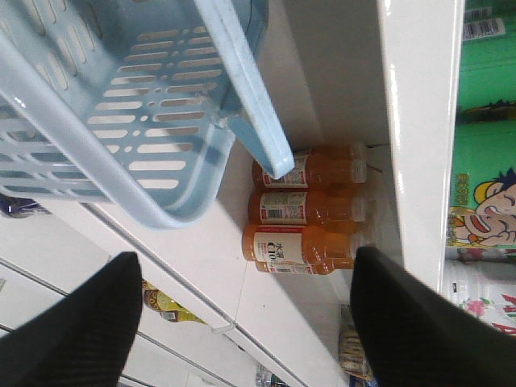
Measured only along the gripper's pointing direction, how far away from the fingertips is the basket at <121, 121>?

roughly 8.9 in

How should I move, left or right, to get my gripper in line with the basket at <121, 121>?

left

